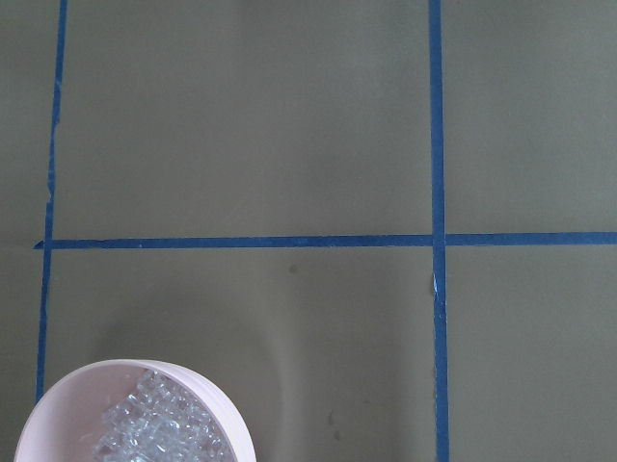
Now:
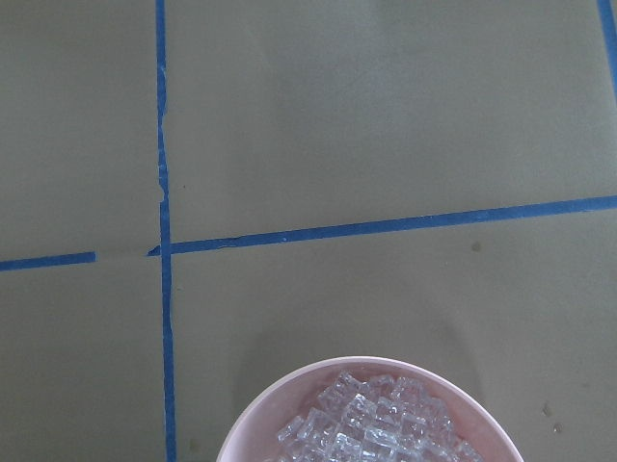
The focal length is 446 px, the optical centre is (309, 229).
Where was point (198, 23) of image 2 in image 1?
[91, 43]
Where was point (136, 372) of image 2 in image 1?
[17, 346]
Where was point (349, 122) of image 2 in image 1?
[203, 145]
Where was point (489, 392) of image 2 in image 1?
[286, 397]
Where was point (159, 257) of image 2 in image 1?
[42, 251]
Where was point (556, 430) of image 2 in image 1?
[337, 437]
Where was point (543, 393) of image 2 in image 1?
[329, 403]
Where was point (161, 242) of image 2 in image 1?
[45, 237]
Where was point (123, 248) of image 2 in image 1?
[16, 240]
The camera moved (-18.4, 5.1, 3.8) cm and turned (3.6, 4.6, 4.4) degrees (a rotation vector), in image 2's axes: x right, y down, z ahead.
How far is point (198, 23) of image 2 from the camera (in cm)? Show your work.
Match in image 1: (91, 43)
Lens distortion: small
Corrected for the turn = (91, 43) rotated by (-3.6, -4.6, -4.4) degrees = (37, 86)
Parallax in x = 37 - 198 = -161 px
Pixels from centre = 37 - 309 = -272 px
Depth = (focal length * move right - pixels from centre * move ahead) / parallax = (446 * (-18.4) - (-272) * 3.8) / (-161) = (-8206.4 - (-1033.6)) / (-161) = -7172.8 / (-161) = 44.6 cm
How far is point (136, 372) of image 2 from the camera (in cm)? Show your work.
Match in image 1: (17, 346)
Lens distortion: small
Corrected for the turn = (17, 346) rotated by (-3.6, -4.6, -4.4) degrees = (-32, 410)
Parallax in x = -32 - 136 = -168 px
Pixels from centre = -32 - 309 = -341 px
Depth = (focal length * move right - pixels from centre * move ahead) / parallax = (446 * (-18.4) - (-341) * 3.8) / (-168) = (-8206.4 - (-1295.8)) / (-168) = -6910.6 / (-168) = 41.1 cm
